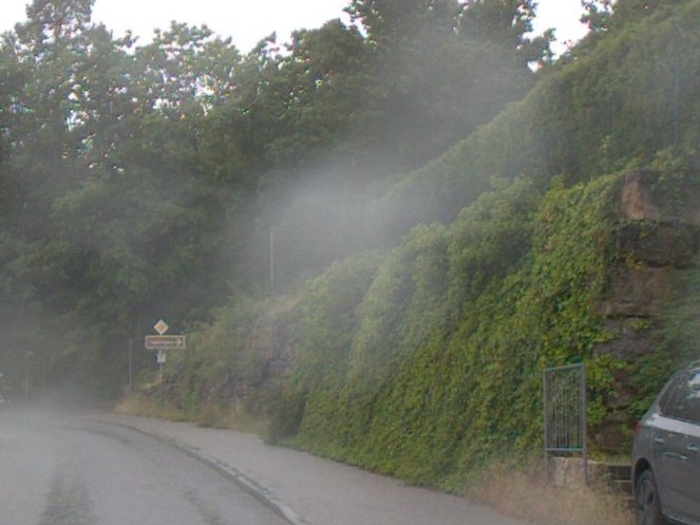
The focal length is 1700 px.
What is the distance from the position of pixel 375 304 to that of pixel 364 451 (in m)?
2.31

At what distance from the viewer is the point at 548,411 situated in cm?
1932

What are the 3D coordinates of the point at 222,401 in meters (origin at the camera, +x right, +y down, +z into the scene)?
(-3.99, 4.14, 52.93)

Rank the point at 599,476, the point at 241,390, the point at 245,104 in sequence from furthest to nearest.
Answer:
1. the point at 245,104
2. the point at 241,390
3. the point at 599,476

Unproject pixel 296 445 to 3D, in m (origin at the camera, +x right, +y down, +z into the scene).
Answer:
(-1.07, 3.47, 33.91)

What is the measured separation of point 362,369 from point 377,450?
2803 millimetres

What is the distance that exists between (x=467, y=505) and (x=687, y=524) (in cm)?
506

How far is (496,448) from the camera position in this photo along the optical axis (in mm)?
20879

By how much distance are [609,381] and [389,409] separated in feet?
28.2

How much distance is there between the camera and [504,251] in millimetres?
22258

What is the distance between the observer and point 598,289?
63.3ft

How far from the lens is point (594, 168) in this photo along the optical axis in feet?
75.8

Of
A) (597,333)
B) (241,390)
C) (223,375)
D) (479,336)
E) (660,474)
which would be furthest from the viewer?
(223,375)

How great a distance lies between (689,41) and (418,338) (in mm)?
7625

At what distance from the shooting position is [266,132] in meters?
79.4

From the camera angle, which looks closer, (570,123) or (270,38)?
(570,123)

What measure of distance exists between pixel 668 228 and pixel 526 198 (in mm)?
3412

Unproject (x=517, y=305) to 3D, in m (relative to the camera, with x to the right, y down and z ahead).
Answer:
(2.08, 0.52, 21.59)

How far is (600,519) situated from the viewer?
16.5 metres

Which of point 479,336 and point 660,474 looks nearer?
point 660,474

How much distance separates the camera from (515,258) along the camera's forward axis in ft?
72.9

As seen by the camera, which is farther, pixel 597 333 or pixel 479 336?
pixel 479 336

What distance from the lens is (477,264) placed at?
76.1 feet
